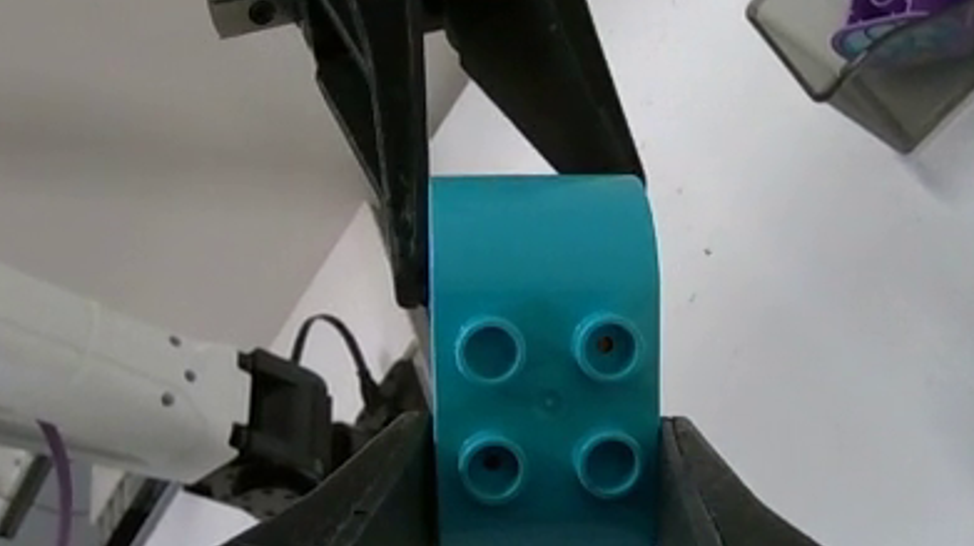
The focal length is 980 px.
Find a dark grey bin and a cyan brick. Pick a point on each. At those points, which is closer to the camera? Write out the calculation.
Dark grey bin: pixel (863, 68), depth ≈ 38.2 cm
Cyan brick: pixel (541, 380), depth ≈ 13.3 cm
Compare the depths: 13.3 < 38.2
Answer: cyan brick
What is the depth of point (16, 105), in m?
0.692
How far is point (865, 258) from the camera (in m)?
0.428
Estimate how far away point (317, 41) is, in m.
0.204
